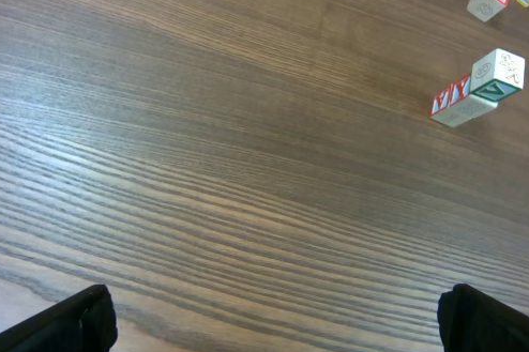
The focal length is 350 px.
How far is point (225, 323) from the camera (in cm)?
28.4
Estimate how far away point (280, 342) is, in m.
0.29
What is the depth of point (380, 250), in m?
0.33
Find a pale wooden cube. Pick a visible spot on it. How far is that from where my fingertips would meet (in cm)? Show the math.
Where the fingertips would meet: at (278, 303), depth ≈ 9.5 cm
Pale wooden cube: at (499, 67), depth ≈ 29.2 cm
Forward = object depth - fingertip depth = 29.2 - 9.5 = 19.7 cm
Right of the fingertips ≈ 18.5 cm
Down from the fingertips ≈ -12.9 cm
Straight-line distance = √(forward² + right² + down²) = √(19.7² + 18.5² + (-12.9)²) = 29.9 cm
